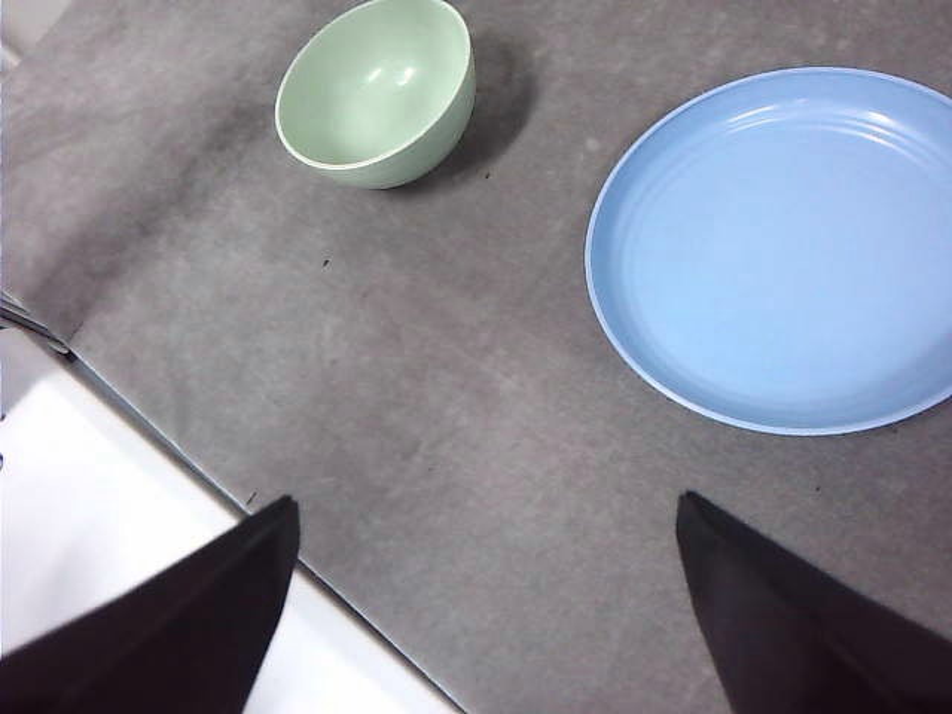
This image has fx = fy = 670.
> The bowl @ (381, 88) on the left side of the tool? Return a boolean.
true
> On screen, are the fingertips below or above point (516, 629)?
above
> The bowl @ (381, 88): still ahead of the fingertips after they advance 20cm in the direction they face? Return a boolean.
true
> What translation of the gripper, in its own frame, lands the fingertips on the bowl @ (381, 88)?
7.6cm left, 7.6cm up, 41.2cm forward
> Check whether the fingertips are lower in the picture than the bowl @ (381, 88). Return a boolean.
true
